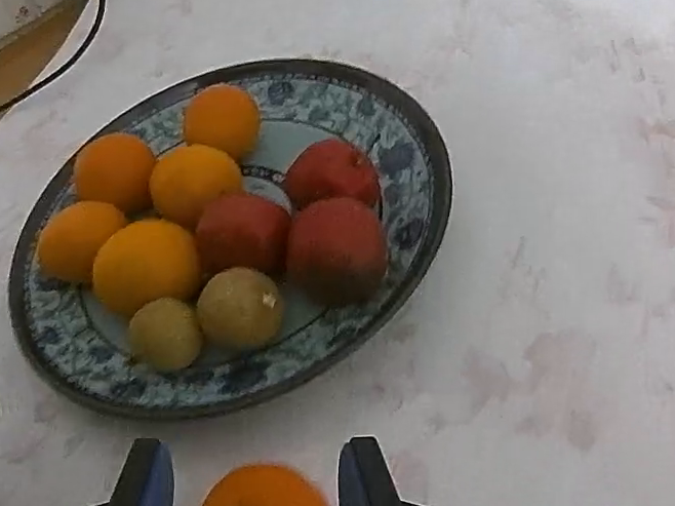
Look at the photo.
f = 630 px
Input: Two claims: the red fruit at <334, 250> is to the left of the yellow-green fruit at <163, 334>, or the red fruit at <334, 250> is to the right of the yellow-green fruit at <163, 334>, from the camera's view. Which direction appears in the true claim: left or right?
Output: right
Input: Moving from the red fruit at <334, 250> to the yellow-green fruit at <163, 334>, does the horizontal pixel coordinate increase?
Output: no
